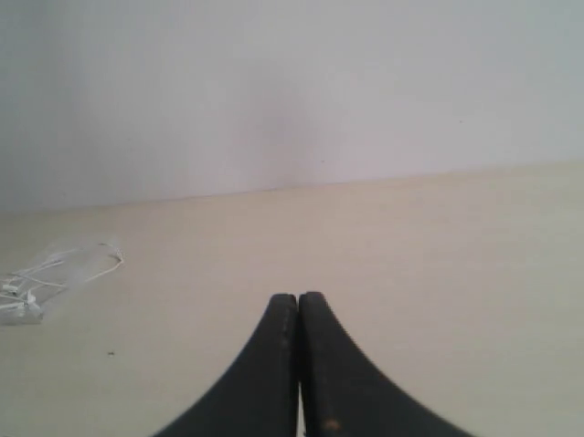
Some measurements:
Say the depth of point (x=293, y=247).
About 57.9 cm from the camera.
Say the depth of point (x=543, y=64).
About 57.4 cm from the camera.
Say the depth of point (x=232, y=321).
About 46.9 cm from the camera.
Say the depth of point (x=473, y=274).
About 46.2 cm from the camera.
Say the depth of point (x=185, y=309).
About 50.4 cm from the camera.
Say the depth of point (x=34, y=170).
About 83.4 cm from the camera.
